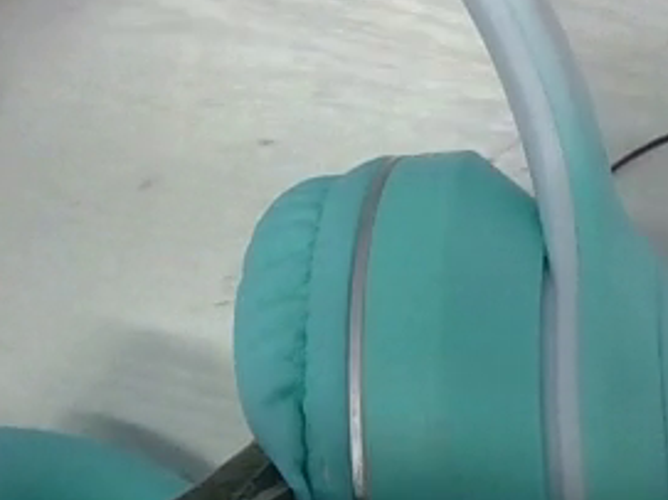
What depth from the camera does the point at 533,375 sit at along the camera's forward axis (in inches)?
4.58

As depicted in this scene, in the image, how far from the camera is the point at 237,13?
0.747ft

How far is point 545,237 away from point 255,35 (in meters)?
0.118

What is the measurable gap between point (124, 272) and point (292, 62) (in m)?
0.057

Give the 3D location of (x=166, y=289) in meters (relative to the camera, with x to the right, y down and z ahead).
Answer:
(-0.034, 0.009, 0.237)

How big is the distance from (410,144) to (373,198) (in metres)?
0.092

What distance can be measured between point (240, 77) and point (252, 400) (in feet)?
0.387

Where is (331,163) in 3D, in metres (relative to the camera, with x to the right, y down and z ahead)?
(0.001, -0.017, 0.226)

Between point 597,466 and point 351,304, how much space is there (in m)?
0.033

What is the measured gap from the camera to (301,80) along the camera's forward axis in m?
0.226

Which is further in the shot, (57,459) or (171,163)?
(171,163)

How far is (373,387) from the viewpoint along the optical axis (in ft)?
0.379

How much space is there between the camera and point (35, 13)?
0.238 m

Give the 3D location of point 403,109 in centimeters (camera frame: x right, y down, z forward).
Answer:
(1.5, -2.8, 22.1)

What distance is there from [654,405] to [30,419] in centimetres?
16.5

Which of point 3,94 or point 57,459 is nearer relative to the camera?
point 57,459

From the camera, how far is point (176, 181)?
234 mm

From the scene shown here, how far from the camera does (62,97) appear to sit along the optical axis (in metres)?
0.238

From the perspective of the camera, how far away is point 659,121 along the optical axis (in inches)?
8.22

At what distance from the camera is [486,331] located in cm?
11.8
